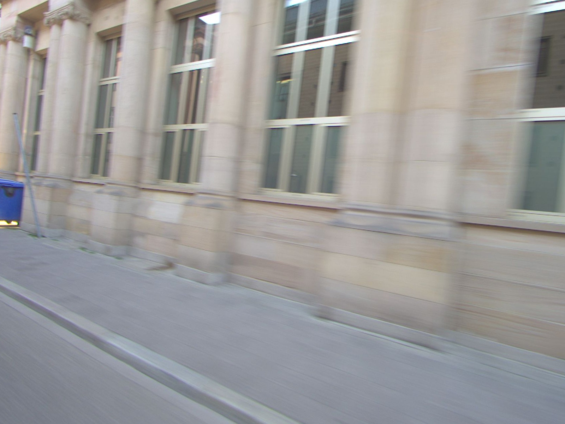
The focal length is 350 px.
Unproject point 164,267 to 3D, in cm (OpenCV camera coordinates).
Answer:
(-238, 108, 710)

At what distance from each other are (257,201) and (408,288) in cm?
298

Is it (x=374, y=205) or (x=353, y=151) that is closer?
(x=374, y=205)

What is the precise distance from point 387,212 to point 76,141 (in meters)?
9.02

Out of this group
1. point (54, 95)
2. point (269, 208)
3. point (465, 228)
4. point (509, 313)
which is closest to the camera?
point (509, 313)

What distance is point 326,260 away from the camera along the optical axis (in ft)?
15.6

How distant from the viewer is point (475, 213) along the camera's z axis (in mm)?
4299

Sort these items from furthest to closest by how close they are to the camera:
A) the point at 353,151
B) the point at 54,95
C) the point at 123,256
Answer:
the point at 54,95 > the point at 123,256 > the point at 353,151

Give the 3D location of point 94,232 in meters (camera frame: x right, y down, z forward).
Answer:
(-4.26, 0.45, 8.03)

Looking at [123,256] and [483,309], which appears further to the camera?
[123,256]

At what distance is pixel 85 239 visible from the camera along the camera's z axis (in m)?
8.96

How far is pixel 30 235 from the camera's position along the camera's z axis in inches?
373

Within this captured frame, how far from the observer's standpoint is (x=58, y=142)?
9.59 metres

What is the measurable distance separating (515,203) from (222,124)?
15.2 ft

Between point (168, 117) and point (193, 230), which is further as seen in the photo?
point (168, 117)

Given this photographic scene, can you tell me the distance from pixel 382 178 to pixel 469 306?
72.0 inches

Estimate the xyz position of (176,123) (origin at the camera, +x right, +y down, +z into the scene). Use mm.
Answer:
(-2627, -2103, 8777)

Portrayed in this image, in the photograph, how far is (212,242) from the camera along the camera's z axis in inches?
236

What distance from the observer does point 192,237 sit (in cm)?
625

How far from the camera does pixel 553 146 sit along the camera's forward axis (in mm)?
4098

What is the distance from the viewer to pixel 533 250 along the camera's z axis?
12.7 ft

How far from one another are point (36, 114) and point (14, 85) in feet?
3.20

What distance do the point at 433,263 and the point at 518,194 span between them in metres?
1.47
